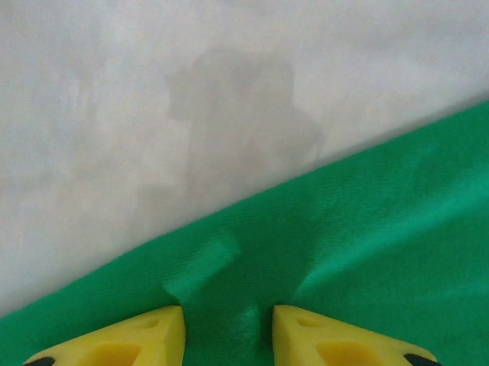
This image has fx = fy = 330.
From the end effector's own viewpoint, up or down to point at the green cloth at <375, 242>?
up
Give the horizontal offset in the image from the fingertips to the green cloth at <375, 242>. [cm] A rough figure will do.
right 4 cm
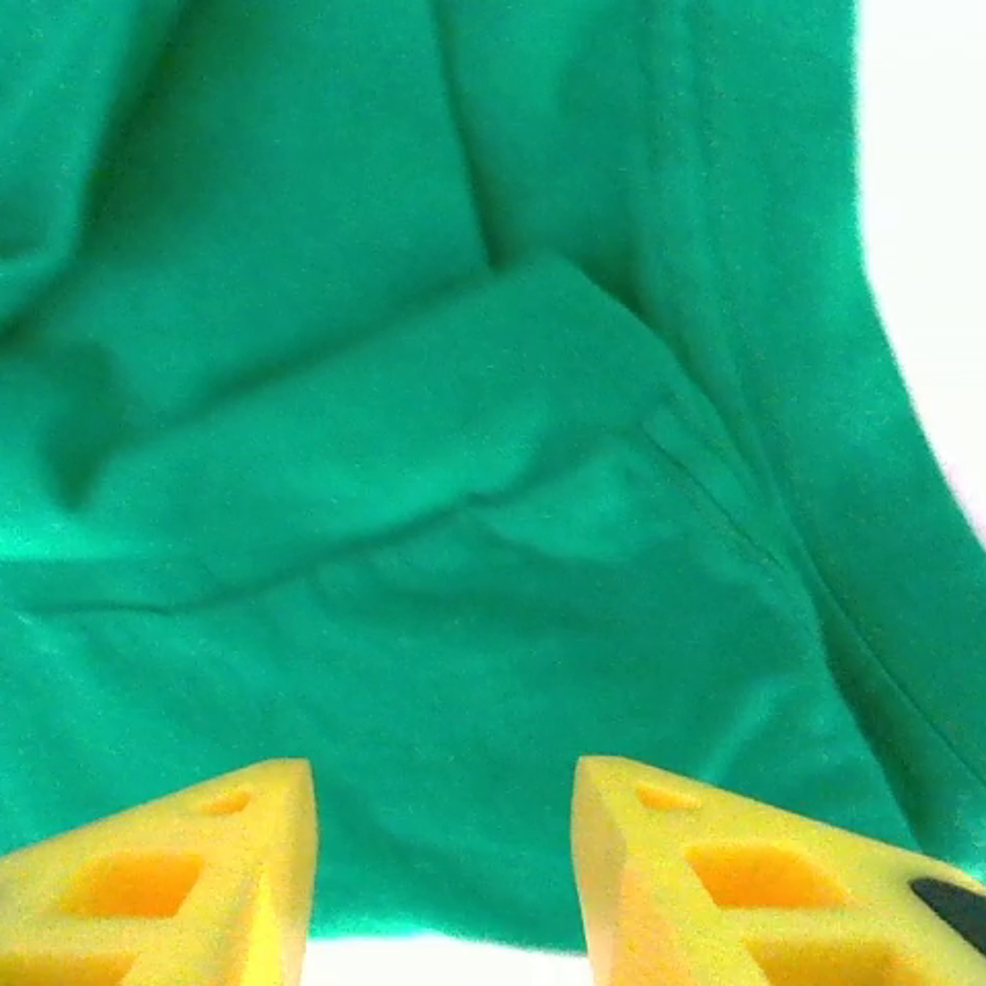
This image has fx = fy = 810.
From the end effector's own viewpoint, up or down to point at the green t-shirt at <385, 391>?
up
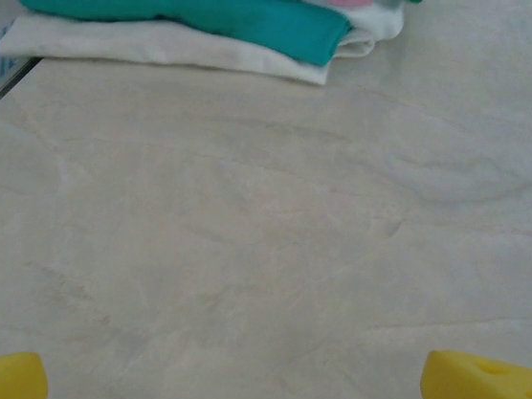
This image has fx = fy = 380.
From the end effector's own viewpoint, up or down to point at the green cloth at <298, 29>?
up
